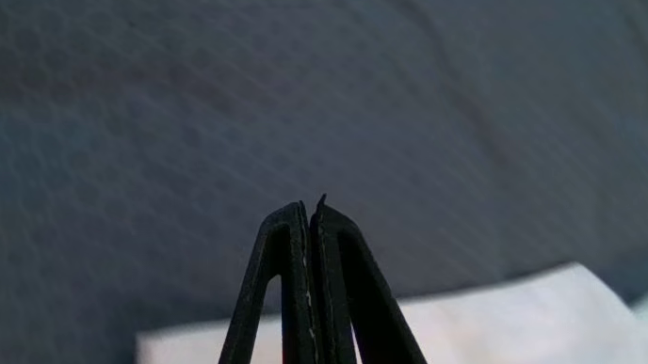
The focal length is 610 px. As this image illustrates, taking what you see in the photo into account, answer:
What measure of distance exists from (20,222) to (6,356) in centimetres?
3.3

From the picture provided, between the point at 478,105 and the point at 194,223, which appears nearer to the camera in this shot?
the point at 194,223

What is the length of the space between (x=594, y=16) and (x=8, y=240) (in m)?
0.254

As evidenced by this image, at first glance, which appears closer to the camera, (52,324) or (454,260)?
(52,324)

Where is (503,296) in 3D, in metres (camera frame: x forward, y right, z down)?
(0.220, 0.062, 0.041)

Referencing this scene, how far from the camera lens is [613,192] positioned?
0.905ft

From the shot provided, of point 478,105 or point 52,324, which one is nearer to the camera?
point 52,324

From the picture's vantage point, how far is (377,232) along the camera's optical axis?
198 millimetres

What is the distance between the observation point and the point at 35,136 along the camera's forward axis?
144 mm

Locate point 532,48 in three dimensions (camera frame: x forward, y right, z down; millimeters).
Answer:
(254, 79, -51)

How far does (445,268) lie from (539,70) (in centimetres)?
9.4

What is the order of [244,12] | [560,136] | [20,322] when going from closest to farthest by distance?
[20,322]
[244,12]
[560,136]

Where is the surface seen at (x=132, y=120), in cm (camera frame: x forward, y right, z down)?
(16.0, -5.1, -1.6)

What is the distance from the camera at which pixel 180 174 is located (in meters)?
0.168

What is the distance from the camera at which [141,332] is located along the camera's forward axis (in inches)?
6.26

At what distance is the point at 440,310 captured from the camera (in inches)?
7.97

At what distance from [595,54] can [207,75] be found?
184mm

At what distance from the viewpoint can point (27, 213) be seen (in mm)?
142

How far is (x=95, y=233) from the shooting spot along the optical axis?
15.2 centimetres

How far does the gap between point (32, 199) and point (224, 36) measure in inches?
2.87

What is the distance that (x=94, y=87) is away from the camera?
15.4 centimetres

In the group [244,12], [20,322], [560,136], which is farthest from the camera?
[560,136]
